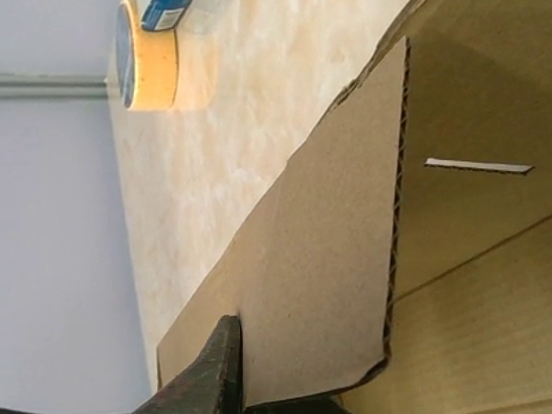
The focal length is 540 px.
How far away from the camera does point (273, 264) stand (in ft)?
0.39

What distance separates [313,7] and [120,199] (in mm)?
681

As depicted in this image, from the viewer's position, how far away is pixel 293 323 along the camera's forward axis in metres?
0.10

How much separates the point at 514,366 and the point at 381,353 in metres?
0.14

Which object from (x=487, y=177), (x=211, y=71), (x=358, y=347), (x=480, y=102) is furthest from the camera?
(x=211, y=71)

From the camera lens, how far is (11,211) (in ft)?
2.69

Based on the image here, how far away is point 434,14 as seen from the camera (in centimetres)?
10.1

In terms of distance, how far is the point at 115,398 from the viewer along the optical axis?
0.80 m

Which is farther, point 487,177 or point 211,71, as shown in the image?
point 211,71

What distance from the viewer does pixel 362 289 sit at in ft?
0.26

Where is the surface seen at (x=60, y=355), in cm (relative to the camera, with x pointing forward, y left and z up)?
(78.7, 32.5, -22.3)

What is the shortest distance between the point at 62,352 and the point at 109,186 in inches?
10.84

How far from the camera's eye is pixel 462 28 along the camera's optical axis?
4.10 inches

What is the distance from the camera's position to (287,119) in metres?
0.31

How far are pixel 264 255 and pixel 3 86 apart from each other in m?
0.86

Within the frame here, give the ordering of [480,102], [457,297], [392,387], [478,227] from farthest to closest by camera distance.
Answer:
1. [392,387]
2. [457,297]
3. [478,227]
4. [480,102]

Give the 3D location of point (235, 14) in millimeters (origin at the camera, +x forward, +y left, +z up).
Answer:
(367, 27, 126)

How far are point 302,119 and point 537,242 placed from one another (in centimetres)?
15.1

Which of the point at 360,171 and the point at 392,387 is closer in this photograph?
the point at 360,171

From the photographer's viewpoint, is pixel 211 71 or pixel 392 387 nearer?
pixel 392 387

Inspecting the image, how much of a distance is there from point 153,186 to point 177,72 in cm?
17.1

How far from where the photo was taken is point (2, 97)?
0.86 m

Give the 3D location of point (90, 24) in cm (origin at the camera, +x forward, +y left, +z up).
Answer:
(77.2, 26.1, 25.5)
